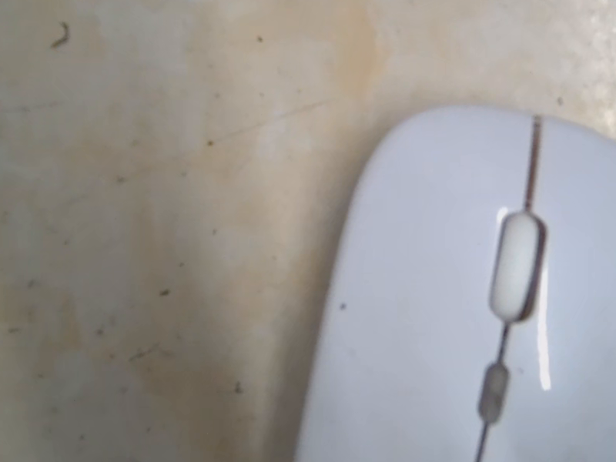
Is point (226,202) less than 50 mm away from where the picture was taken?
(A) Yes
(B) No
(B) No
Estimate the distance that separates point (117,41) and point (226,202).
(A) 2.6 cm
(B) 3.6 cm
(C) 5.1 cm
(B) 3.6 cm
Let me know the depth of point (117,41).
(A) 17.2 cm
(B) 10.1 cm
(B) 10.1 cm
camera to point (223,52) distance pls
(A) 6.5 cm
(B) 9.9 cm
(B) 9.9 cm
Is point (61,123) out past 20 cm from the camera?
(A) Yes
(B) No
(B) No
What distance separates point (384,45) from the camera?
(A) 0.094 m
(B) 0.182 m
(A) 0.094 m
